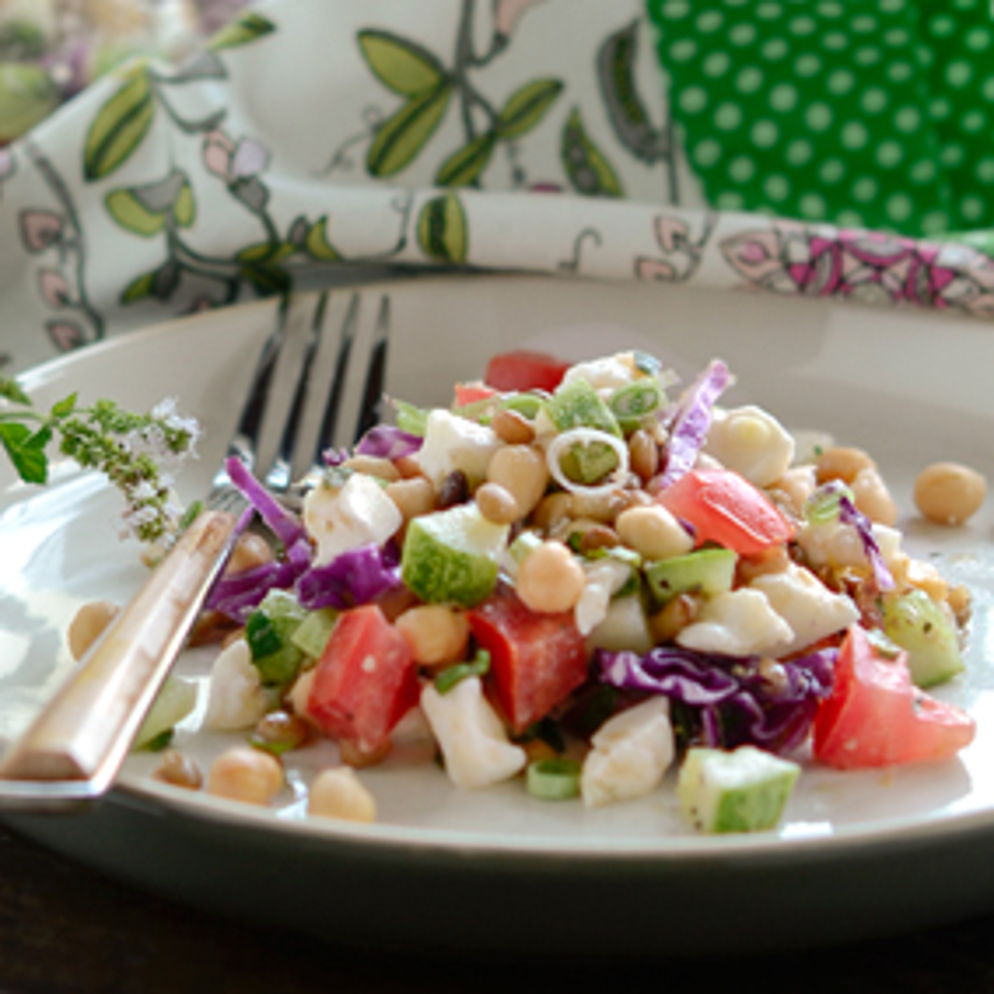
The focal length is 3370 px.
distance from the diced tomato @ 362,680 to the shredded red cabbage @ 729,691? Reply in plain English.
It's about 57 millimetres.
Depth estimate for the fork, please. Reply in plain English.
Maybe 549 millimetres.
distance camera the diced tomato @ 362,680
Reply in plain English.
The diced tomato @ 362,680 sits about 520 millimetres away.
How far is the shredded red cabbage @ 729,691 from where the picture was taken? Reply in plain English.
It's 520 millimetres away.
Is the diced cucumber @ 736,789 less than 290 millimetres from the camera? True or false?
false
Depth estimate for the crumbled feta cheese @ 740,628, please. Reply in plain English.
525 millimetres or so.
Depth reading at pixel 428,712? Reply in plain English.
The depth is 521 millimetres.
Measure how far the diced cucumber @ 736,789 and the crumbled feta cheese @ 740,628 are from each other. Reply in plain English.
Around 36 millimetres, point to point.
